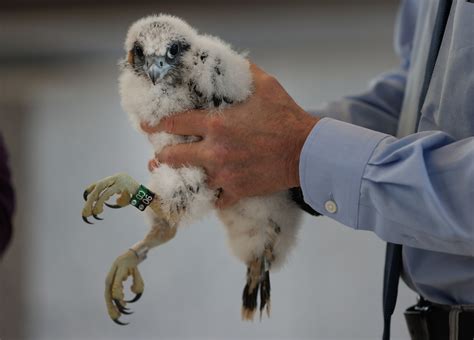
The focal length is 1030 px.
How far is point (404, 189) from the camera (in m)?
0.843
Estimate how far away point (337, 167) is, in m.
0.873
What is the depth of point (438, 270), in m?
0.926
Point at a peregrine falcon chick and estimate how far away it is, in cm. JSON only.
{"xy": [184, 192], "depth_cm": 93.6}
